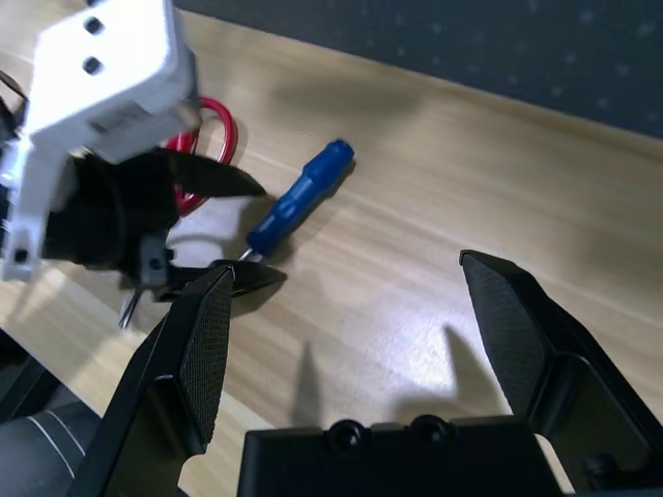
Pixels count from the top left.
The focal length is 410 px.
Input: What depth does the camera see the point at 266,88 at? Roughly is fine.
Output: about 307 millimetres
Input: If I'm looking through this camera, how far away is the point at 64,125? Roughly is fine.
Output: about 129 millimetres
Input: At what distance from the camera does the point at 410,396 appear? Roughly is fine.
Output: about 216 millimetres
